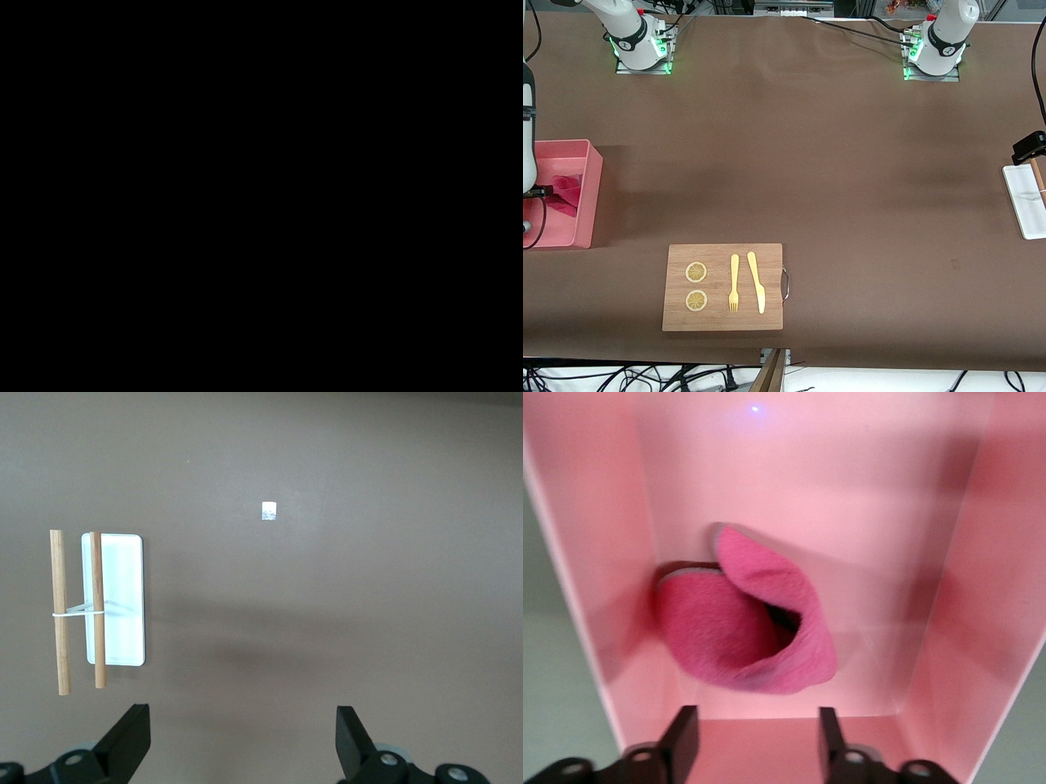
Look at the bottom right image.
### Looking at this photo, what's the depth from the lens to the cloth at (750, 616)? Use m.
roughly 0.25 m

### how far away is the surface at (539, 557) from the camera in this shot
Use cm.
roughly 26 cm

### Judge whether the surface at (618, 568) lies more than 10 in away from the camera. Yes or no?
no

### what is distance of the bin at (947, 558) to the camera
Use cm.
roughly 27 cm

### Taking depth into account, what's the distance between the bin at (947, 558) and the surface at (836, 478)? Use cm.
roughly 11 cm

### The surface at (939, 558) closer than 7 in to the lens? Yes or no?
no

